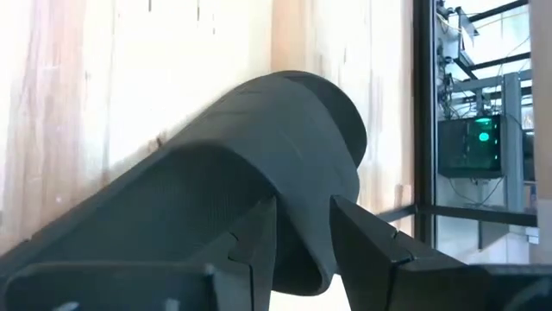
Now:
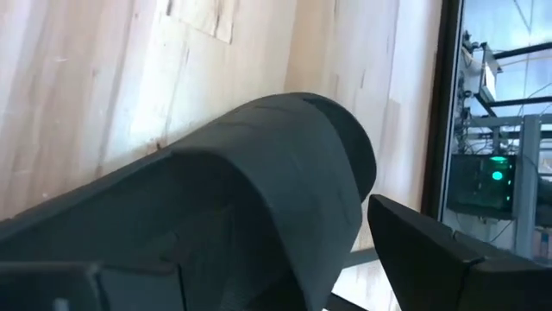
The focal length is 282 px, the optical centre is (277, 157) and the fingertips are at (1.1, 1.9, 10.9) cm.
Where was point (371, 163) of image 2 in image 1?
[363, 136]
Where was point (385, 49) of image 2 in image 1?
[363, 19]
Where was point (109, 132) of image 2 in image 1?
[110, 134]
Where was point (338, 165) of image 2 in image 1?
[333, 139]
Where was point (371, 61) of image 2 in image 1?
[351, 35]
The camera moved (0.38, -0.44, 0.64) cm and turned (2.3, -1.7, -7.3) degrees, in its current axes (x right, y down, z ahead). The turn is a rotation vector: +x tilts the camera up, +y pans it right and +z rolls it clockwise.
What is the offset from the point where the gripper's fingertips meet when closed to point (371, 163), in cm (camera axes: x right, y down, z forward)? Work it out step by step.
Same point in image 1: (363, 136)
Lens distortion: small
Corrected for the turn = (363, 136) rotated by (-2.3, 1.7, 7.3) degrees = (373, 159)
Disparity in y = 159 - 163 = -4 px, too small to triangulate
Depth ≈ 20.5 cm
Right of the camera = (x - centre x) * depth / focal length = (371 - 277) * 20.5 / 282 = 6.8 cm
Down from the camera = (y - centre y) * depth / focal length = (163 - 157) * 20.5 / 282 = 0.4 cm
From the fingertips = (right, down, depth) - fingertips = (6.8, 0.4, 20.5) - (1.1, 1.9, 10.9) = (5.7, -1.5, 9.6) cm
Between the fingers? no
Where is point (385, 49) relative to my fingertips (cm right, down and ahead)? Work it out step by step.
Same point in image 1: (363, 19)
Lens distortion: small
Corrected for the turn = (363, 19) rotated by (-2.3, 1.7, 7.3) degrees = (387, 44)
Disparity in y = 44 - 49 = -5 px, too small to triangulate
Depth ≈ 27.2 cm
Right of the camera ≈ 10.6 cm
Down from the camera ≈ -10.5 cm
From the fingertips = (right, down, depth) - fingertips = (10.6, -10.5, 27.2) - (1.1, 1.9, 10.9) = (9.5, -12.4, 16.3) cm
Between the fingers? no
